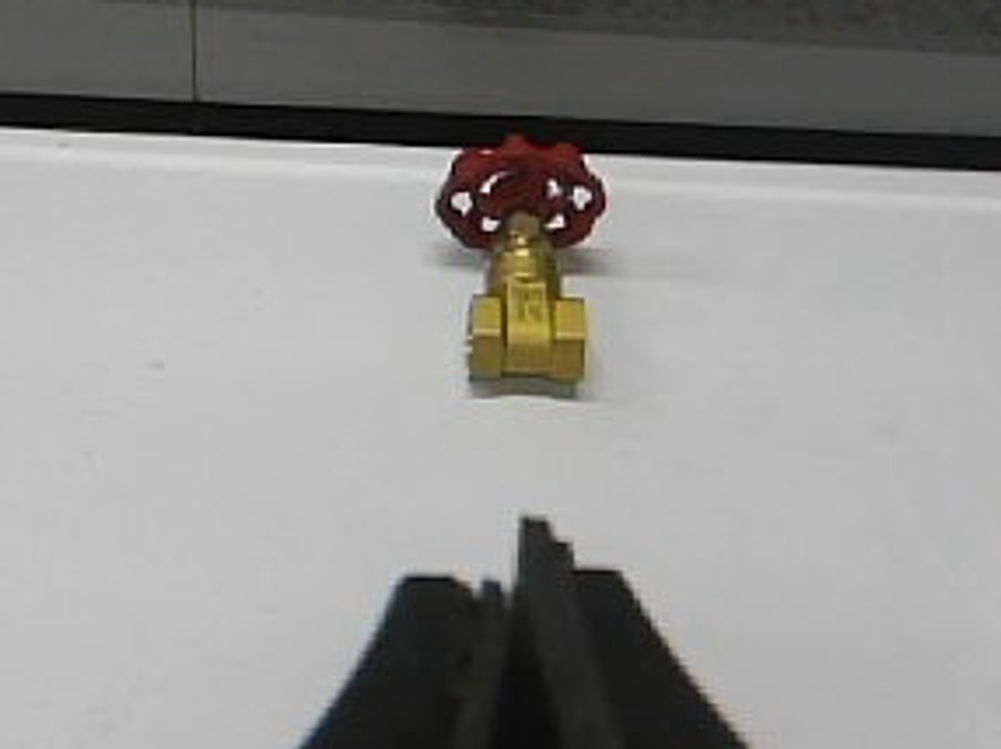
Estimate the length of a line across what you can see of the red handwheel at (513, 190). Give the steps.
Actual size ≈ 5.1 cm
Edge pixels: (442, 190), (603, 190)
Apparent size = 603 − 442 = 161 px
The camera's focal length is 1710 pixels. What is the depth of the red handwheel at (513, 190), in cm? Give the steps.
Depth = focal length × actual size / apparent size = 1710 × 5.1 / 161 = 54.2 cm
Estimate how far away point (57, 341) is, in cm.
50.4
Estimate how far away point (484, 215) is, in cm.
53.6
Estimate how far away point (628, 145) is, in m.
0.609
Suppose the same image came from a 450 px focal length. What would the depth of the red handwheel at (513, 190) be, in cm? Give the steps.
Depth = focal length × actual size / apparent size = 450 × 5.1 / 161 = 14.3 cm
